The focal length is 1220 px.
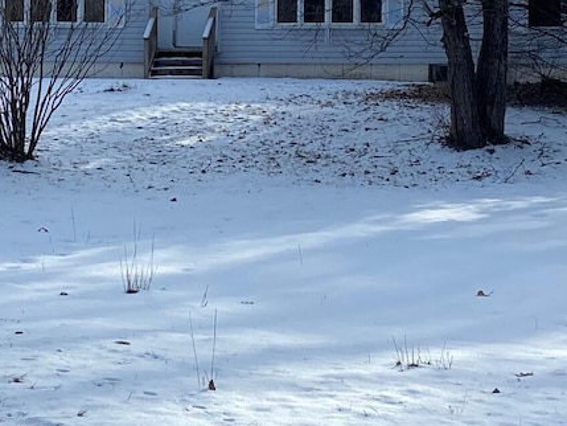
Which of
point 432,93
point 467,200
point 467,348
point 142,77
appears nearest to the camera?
point 467,348

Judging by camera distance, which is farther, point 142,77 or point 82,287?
point 142,77

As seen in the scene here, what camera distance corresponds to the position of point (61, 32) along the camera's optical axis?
21.8m

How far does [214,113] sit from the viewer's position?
1662 cm

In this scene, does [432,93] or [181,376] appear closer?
[181,376]

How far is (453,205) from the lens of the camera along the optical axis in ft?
38.9

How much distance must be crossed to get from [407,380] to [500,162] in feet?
26.3

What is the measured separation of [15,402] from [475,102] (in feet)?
31.2

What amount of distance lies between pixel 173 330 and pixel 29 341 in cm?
86

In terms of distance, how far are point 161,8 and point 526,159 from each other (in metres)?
10.3

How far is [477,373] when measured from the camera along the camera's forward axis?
246 inches

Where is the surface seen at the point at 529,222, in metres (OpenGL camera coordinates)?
(2.13, -0.08, -10.97)

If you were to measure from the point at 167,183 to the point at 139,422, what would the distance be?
24.9ft

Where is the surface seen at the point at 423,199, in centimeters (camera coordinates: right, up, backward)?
(136, 14, -1221)

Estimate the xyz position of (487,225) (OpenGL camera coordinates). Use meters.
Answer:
(1.75, -0.10, -10.85)

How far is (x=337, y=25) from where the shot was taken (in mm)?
22369

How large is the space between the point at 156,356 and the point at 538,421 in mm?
1942

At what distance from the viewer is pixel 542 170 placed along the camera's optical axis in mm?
13611

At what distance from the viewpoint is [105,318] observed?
23.4 ft

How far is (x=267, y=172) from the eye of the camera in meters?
13.3

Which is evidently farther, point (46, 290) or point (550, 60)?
point (550, 60)

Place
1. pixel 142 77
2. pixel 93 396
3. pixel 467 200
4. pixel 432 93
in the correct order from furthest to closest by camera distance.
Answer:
pixel 142 77 → pixel 432 93 → pixel 467 200 → pixel 93 396

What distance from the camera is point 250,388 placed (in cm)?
581
